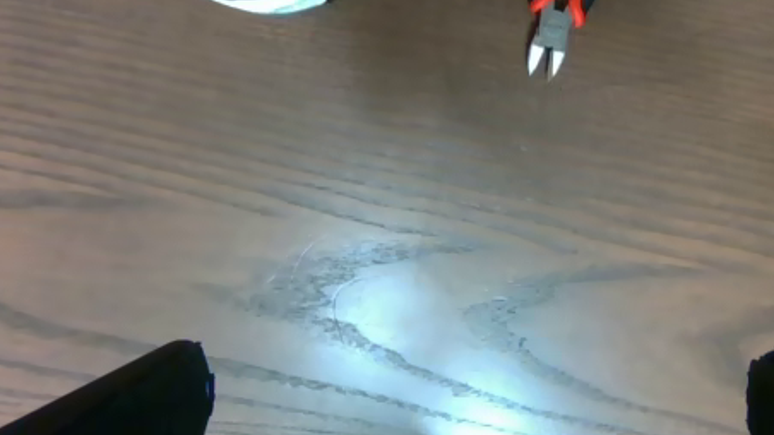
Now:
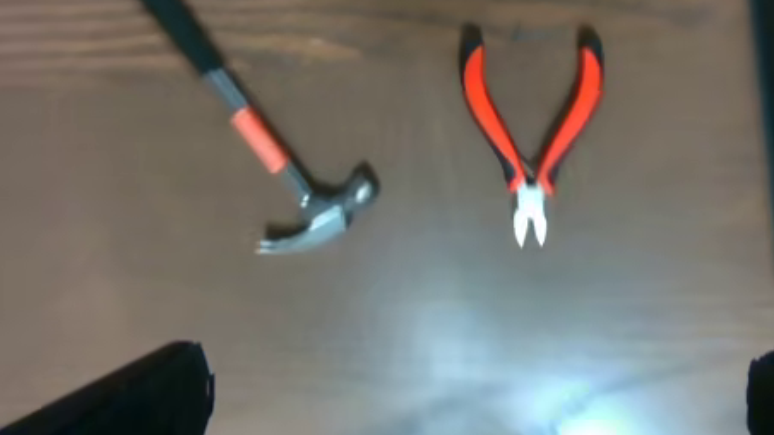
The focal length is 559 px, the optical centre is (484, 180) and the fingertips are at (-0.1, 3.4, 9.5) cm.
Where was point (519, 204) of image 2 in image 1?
[540, 28]
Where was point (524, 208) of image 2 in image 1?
[545, 33]
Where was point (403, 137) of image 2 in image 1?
out of view
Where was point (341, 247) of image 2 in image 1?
[313, 25]
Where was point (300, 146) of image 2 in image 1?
out of view
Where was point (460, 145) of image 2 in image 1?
out of view
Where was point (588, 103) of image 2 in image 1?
out of view
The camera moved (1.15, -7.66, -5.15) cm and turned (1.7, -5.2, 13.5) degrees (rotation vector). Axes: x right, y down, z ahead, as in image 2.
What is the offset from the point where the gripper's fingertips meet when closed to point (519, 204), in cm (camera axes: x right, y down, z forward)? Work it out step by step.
Match in image 1: (540, 28)
Lens distortion: small
Without the rotation = (540, 28) rotated by (-1.7, 5.2, -13.5) degrees = (555, 29)
Disparity in y = 29 - 204 = -175 px
Pixels from centre = 29 - 180 = -151 px
Depth = (focal length * move down - pixels from centre * move ahead) / disparity = (559 * (-7.66) - (-151) * (-5.15)) / (-175) = (-4281.94 - 777.65) / (-175) = -5059.59 / (-175) = 28.9 cm
Right of the camera = (x - centre x) * depth / focal length = (519 - 484) * 28.9 / 559 = 1.8 cm
Down from the camera = (y - centre y) * depth / focal length = (204 - 180) * 28.9 / 559 = 1.2 cm
Offset = (right, down, depth) - fingertips = (1.8, 1.2, 28.9) - (-0.1, 3.4, 9.5) = (1.9, -2.2, 19.4) cm
Between the fingers? no
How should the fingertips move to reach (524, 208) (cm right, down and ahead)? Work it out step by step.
Match in image 1: (545, 33)
Lens distortion: small
Without the rotation = (545, 33) rotated by (-1.7, 5.2, -13.5) degrees = (561, 33)
Disparity in y = 33 - 208 = -175 px
Pixels from centre = 33 - 180 = -147 px
Depth = (focal length * move down - pixels from centre * move ahead) / disparity = (559 * (-7.66) - (-147) * (-5.15)) / (-175) = (-4281.94 - 757.05) / (-175) = -5038.99 / (-175) = 28.8 cm
Right of the camera = (x - centre x) * depth / focal length = (524 - 484) * 28.8 / 559 = 2.1 cm
Down from the camera = (y - centre y) * depth / focal length = (208 - 180) * 28.8 / 559 = 1.4 cm
Offset = (right, down, depth) - fingertips = (2.1, 1.4, 28.8) - (-0.1, 3.4, 9.5) = (2.2, -2.0, 19.3) cm
Between the fingers? no
